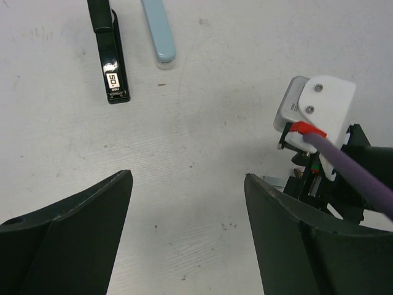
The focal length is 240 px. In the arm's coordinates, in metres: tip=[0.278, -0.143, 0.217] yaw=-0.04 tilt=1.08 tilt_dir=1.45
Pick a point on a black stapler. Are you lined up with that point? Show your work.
Black stapler: at (108, 53)
Spot straight below the gripper: (171, 188)
Offset right in the picture ≈ -0.092 m
Offset up in the picture ≈ 0.175 m
Picture right, in the arm's axes = (cos(yaw), sin(yaw)) = (cos(-0.04), sin(-0.04)) = (0.999, -0.040)
Picture up, in the arm's axes = (-sin(yaw), cos(yaw)) = (0.040, 0.999)
Move = offset right * picture right + offset up * picture up = -0.092 * (0.999, -0.040) + 0.175 * (0.040, 0.999) = (-0.085, 0.179) m
Target = tip + move = (0.278, -0.143) + (-0.085, 0.179) = (0.193, 0.036) m
Distance to move = sqrt((-0.085)^2 + 0.179^2) = 0.198 m
Lined up (within 0.02 m)? 0.198 >= 0.02, so no
